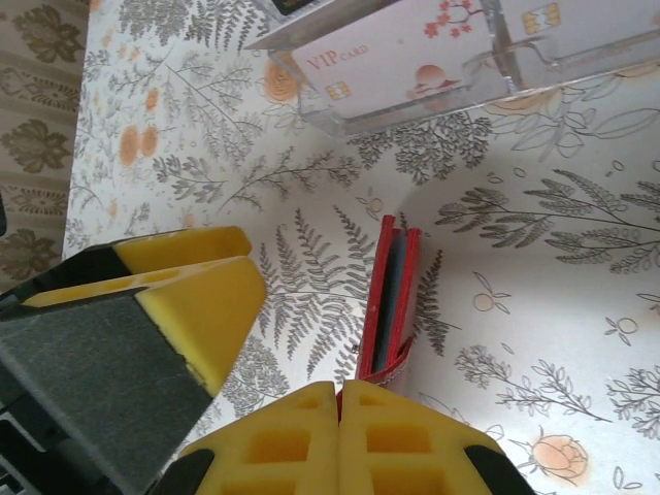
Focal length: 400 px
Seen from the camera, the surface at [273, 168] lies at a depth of 0.26 m.
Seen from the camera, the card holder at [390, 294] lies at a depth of 0.18 m.
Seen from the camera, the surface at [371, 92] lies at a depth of 0.19 m.
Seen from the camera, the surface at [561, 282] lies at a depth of 0.16 m.
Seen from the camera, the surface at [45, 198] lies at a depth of 0.53 m.
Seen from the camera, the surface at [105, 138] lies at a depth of 0.43 m.
